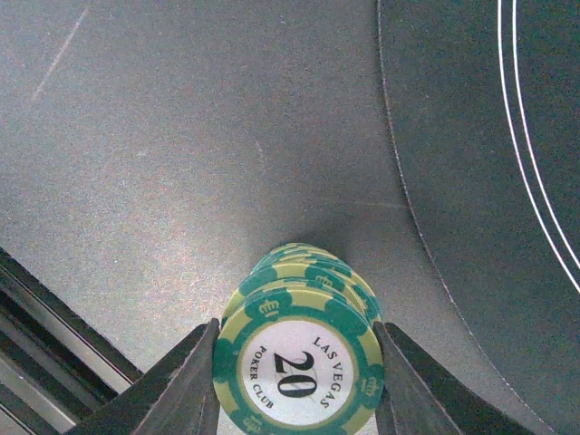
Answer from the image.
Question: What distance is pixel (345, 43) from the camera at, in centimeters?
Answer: 13.8 centimeters

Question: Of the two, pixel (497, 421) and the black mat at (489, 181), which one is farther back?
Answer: the black mat at (489, 181)

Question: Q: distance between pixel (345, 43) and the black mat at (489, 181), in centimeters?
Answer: 7.9 centimeters

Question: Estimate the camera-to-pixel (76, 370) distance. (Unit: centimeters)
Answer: 16.3 centimeters

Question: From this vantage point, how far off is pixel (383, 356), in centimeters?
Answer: 8.1 centimeters

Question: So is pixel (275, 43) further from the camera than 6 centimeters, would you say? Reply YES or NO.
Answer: YES

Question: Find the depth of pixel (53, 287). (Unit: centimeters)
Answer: 15.3 centimeters

